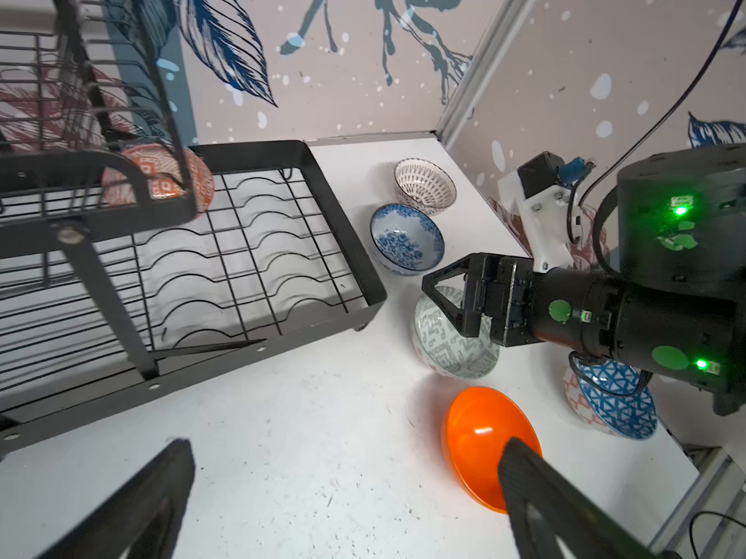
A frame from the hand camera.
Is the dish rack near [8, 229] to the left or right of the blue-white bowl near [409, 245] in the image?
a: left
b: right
a
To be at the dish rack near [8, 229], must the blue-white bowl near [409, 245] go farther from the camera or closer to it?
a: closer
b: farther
a
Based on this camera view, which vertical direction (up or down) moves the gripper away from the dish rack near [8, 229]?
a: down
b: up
a
